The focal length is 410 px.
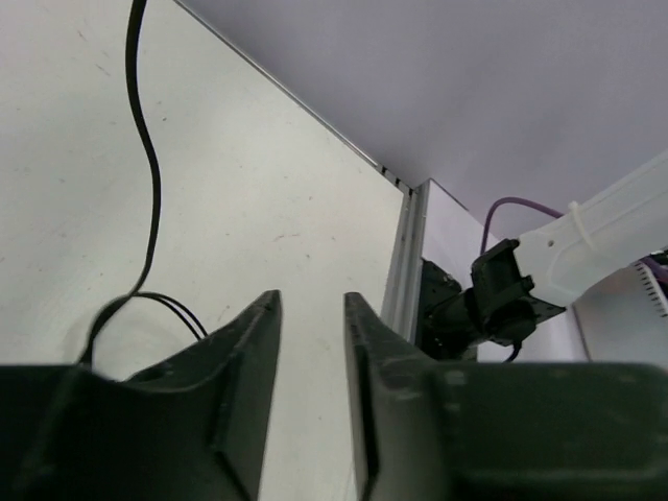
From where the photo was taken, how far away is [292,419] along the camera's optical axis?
0.33 m

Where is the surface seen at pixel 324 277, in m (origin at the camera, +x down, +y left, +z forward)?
(0.024, 0.002, 0.430)

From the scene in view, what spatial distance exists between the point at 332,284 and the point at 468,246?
1.053ft

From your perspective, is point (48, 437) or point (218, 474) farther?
point (218, 474)

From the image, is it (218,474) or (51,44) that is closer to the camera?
(218,474)

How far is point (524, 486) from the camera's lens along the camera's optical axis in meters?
0.03

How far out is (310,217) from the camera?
18.25 inches

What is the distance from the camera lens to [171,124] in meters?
0.41

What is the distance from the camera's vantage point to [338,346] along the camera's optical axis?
0.40 metres

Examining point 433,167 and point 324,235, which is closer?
point 324,235

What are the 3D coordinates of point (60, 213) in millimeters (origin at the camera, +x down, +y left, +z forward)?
(-30, 194, 296)

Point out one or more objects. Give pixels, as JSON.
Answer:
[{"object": "cord", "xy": [156, 182]}]

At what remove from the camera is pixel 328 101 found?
62.8 cm

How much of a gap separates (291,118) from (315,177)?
0.10 meters

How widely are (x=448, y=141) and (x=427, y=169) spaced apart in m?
0.06

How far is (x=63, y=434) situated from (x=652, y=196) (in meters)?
0.38

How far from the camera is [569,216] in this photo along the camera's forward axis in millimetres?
356

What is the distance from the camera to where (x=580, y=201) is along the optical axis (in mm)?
655
